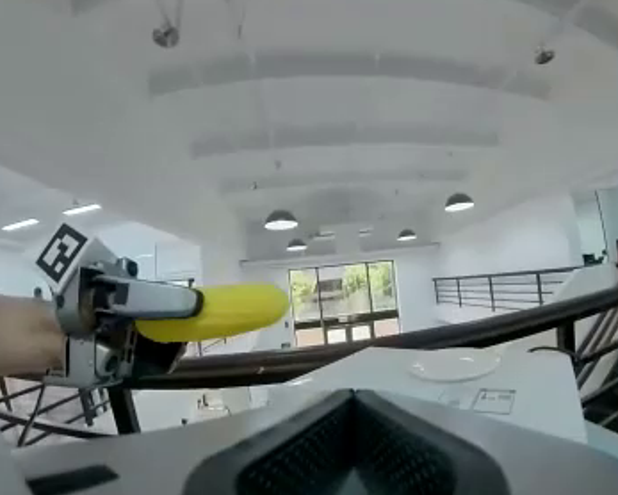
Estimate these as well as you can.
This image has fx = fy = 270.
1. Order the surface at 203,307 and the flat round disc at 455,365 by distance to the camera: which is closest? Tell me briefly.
That would be the surface at 203,307.
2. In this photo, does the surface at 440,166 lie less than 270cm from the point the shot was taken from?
No
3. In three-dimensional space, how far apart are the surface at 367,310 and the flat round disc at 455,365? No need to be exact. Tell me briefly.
Straight line: 715cm.
